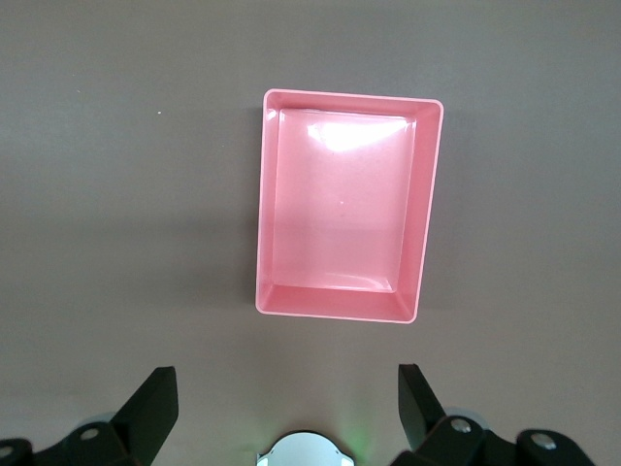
Hey, how wide's the pink bin in mm?
245 millimetres
